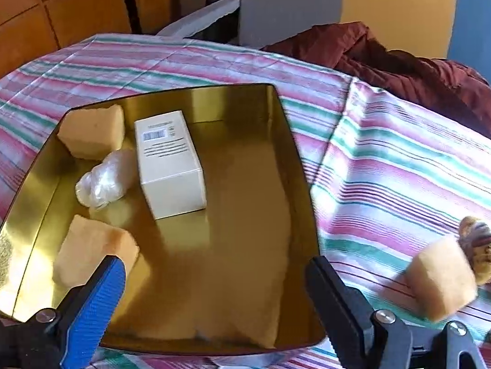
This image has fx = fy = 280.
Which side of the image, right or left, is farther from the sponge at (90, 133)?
right

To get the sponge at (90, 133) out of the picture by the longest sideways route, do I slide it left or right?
right

